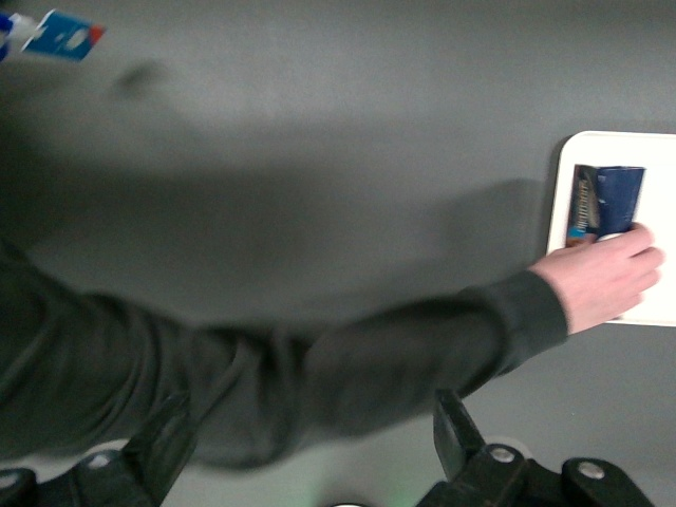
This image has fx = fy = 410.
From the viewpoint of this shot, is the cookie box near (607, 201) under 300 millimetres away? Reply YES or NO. NO
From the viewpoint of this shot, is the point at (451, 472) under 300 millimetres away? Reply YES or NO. YES
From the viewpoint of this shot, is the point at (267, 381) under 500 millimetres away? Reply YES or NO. YES
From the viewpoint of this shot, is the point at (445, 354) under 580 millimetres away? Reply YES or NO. YES
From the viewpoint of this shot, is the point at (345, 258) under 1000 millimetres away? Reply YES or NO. YES
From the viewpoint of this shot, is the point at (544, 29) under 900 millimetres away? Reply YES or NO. YES
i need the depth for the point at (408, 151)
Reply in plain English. Its depth is about 479 millimetres.
